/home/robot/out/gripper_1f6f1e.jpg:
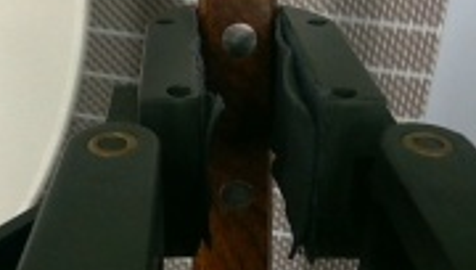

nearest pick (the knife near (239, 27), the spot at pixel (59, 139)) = knife near (239, 27)
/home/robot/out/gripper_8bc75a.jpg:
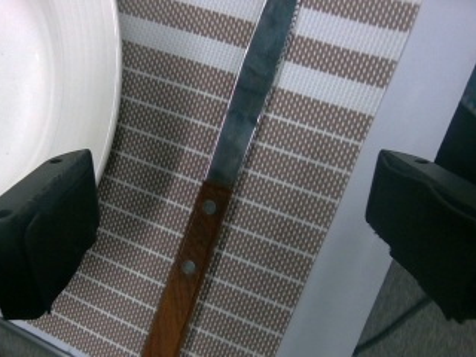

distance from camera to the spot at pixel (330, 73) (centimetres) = 13.7
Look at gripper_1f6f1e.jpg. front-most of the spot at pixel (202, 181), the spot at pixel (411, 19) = spot at pixel (202, 181)
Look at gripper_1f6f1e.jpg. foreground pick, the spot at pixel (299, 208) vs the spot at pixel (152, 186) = spot at pixel (152, 186)
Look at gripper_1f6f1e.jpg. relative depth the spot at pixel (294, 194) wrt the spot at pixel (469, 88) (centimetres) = -7.1
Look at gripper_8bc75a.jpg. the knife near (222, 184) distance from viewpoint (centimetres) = 14.3
